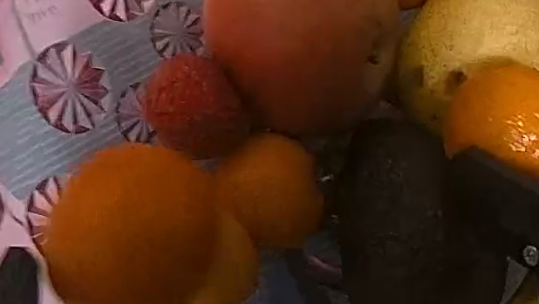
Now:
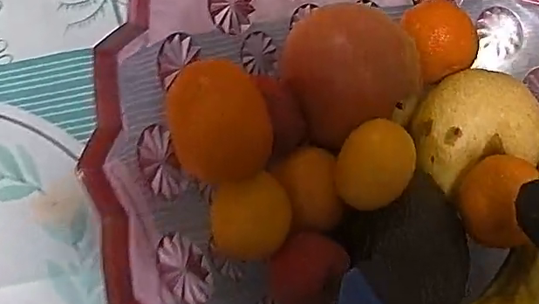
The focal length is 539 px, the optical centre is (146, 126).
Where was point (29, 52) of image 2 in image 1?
out of view
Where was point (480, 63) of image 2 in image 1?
out of view
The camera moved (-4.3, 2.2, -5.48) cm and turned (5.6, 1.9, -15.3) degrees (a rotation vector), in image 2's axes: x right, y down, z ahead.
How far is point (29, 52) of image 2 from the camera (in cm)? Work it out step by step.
In image 1: out of view, so can't triangulate
Depth ≈ 27.6 cm
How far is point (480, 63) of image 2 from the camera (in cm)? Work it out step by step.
In image 1: out of view, so can't triangulate
Depth ≈ 25.6 cm
